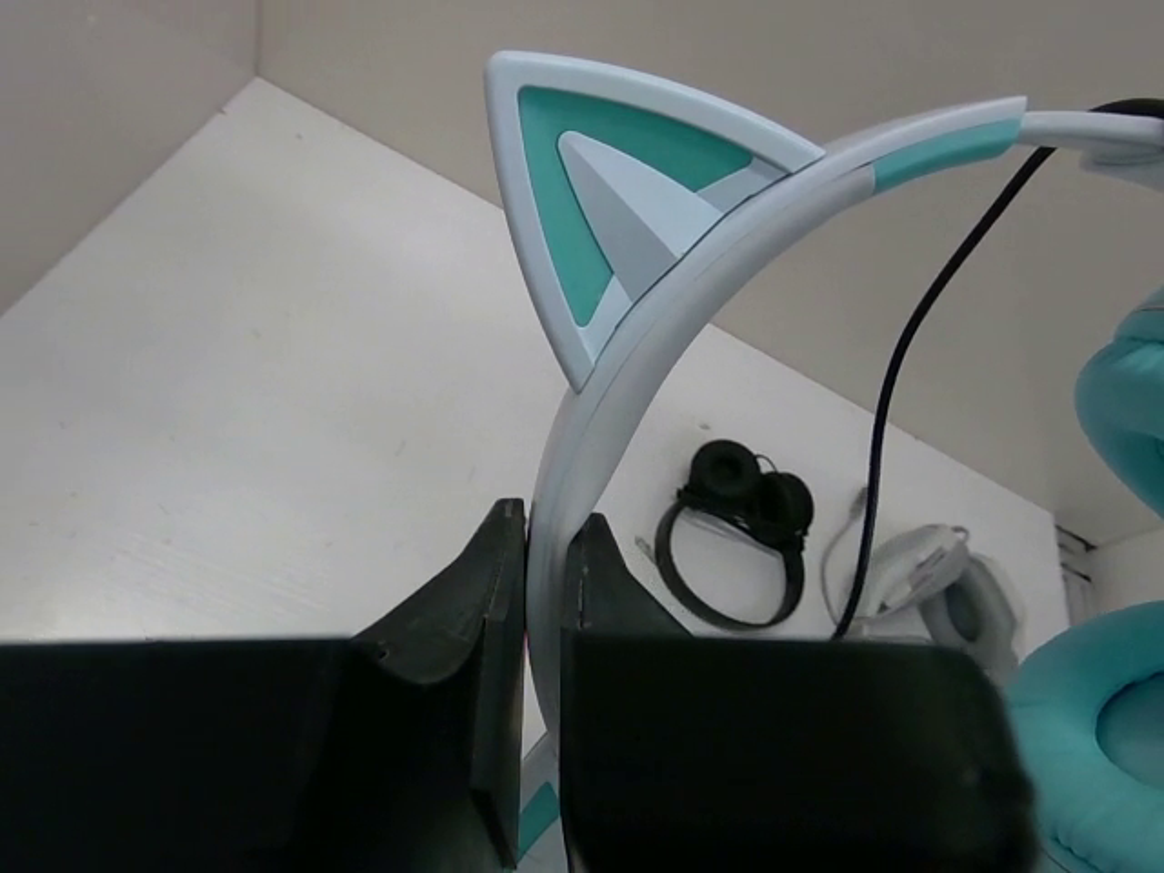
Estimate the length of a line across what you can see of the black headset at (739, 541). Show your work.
Physical size ≈ 15.9 cm
Edges: (700, 616), (778, 470)
Size in pixels = sqrt((778 - 700)^2 + (616 - 470)^2) = 166 px
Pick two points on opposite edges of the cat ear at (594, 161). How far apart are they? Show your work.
Physical size ≈ 4.1 cm
Edges: (494, 57), (684, 254)
Size in pixels = sqrt((684 - 494)^2 + (254 - 57)^2) = 274 px
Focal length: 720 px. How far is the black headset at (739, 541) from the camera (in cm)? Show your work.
Depth = focal length * physical size / size in pixels = 720 * 15.9 / 166 = 69.0 cm
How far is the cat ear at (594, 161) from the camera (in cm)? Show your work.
Depth = focal length * physical size / size in pixels = 720 * 4.1 / 274 = 10.8 cm
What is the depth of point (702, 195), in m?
0.11
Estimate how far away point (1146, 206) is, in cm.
58.5
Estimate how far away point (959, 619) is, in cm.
71.4
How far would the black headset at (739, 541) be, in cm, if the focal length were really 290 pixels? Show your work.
Depth = focal length * physical size / size in pixels = 290 * 15.9 / 166 = 27.8 cm
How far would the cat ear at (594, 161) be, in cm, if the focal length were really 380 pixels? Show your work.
Depth = focal length * physical size / size in pixels = 380 * 4.1 / 274 = 5.7 cm
